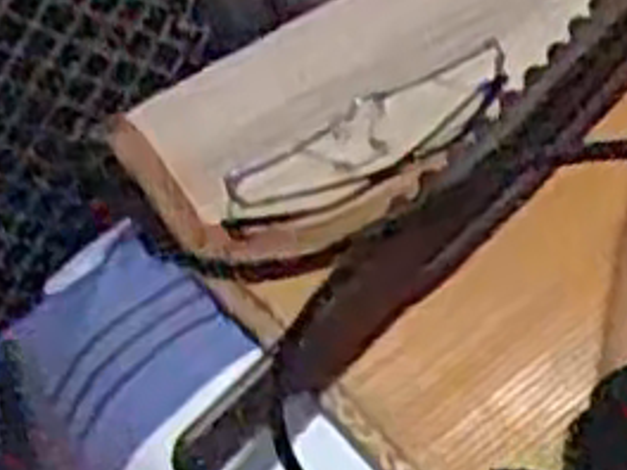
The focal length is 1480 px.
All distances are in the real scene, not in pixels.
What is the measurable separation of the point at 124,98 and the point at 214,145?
2.19 inches

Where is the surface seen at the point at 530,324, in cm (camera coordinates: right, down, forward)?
(8.0, 3.3, 54.1)

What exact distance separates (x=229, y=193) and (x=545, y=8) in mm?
186

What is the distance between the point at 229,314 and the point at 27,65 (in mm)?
129

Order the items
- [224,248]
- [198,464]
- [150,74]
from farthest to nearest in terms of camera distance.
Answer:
[150,74], [224,248], [198,464]

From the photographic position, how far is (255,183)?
58.5cm

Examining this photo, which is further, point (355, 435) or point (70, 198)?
point (70, 198)

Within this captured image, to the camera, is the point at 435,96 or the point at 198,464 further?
the point at 435,96

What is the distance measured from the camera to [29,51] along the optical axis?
23.60 inches

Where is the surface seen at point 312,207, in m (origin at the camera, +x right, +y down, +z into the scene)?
(0.000, -0.011, 0.589)

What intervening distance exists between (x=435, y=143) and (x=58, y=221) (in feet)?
0.551

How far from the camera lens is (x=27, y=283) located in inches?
26.17

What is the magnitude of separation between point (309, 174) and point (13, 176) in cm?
12.7

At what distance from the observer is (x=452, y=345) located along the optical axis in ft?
1.768

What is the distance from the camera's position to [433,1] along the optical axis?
641 mm

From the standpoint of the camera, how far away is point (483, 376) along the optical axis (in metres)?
0.534

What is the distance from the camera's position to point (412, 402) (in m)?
0.531

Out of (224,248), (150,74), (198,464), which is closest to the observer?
(198,464)

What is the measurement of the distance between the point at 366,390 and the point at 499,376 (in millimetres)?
49

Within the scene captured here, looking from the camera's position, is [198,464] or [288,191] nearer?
[198,464]

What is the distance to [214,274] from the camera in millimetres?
580

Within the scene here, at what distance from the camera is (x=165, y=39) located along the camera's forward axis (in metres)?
0.630

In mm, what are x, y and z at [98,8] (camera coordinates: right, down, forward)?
(-84, -89, 599)
